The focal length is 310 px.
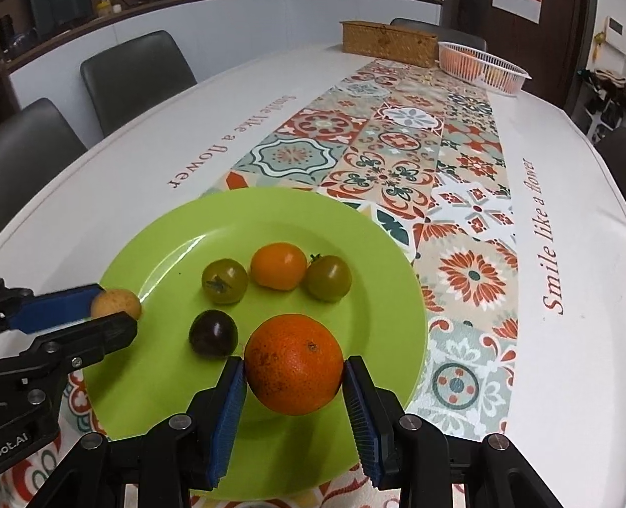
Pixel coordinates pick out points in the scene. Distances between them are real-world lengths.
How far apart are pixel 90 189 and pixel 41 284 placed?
148 mm

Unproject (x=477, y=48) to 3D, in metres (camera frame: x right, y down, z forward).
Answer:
(0.573, -0.724, 0.773)

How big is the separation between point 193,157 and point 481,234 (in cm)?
31.6

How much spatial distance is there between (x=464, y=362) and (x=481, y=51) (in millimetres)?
955

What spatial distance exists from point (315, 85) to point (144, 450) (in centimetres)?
56.6

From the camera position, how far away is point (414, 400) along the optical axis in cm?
15.4

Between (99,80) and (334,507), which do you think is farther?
(99,80)

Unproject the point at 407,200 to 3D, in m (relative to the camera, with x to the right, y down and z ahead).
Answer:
(0.086, -0.050, 0.270)

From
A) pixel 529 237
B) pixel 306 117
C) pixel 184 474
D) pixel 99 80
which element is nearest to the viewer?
pixel 184 474

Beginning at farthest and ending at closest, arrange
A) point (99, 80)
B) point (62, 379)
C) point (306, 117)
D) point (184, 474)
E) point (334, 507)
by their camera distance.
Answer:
point (99, 80)
point (306, 117)
point (334, 507)
point (62, 379)
point (184, 474)

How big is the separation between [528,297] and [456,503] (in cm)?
16.4

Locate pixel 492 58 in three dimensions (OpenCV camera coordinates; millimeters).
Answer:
(539, -597, 663)

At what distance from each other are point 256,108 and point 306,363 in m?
0.421

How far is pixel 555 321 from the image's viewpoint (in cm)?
18.5

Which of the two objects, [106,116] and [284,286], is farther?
[106,116]

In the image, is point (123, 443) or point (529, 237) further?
point (529, 237)

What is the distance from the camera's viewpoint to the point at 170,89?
850 mm

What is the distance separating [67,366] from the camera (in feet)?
0.269

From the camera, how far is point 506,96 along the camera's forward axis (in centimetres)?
58.5

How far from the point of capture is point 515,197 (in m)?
0.287

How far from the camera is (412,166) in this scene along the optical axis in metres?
0.311

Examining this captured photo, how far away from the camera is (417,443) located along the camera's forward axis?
0.063 metres

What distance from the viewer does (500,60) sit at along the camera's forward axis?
2.128ft
